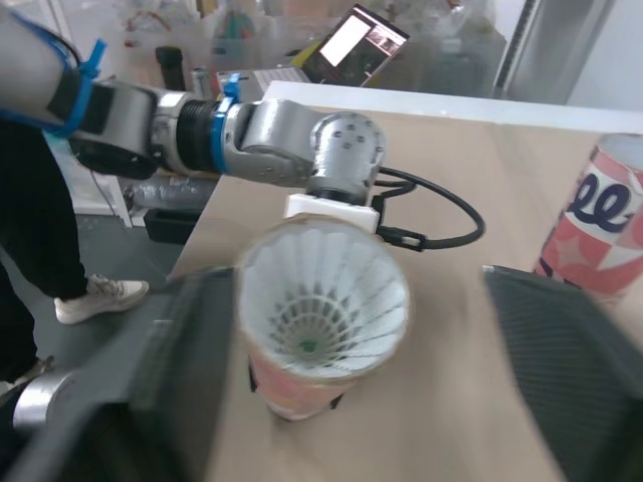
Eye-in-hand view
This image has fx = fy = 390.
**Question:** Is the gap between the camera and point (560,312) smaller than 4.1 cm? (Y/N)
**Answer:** N

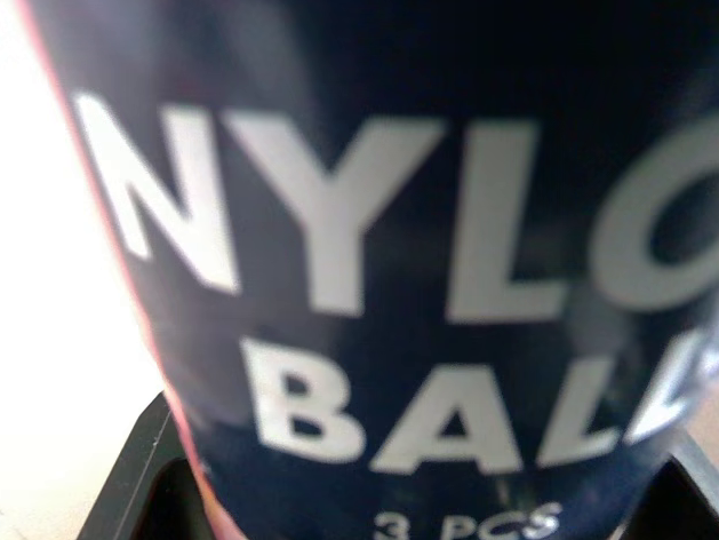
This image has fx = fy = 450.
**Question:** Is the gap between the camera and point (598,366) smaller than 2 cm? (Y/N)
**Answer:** N

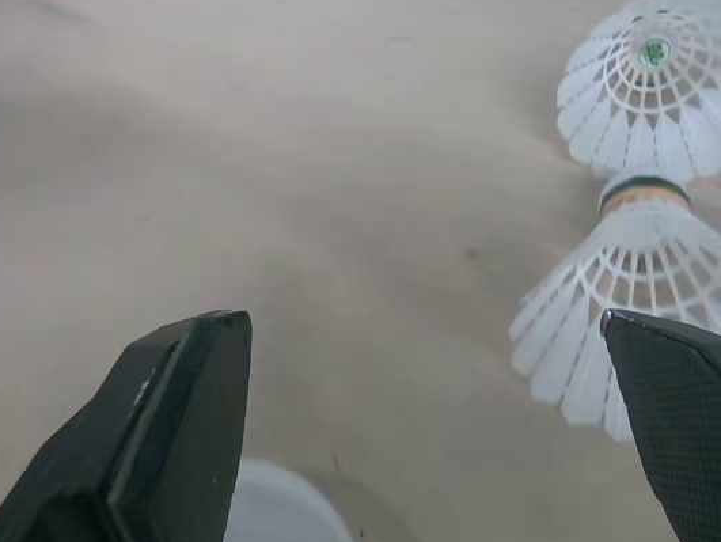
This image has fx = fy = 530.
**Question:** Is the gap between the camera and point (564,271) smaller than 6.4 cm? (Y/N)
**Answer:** N

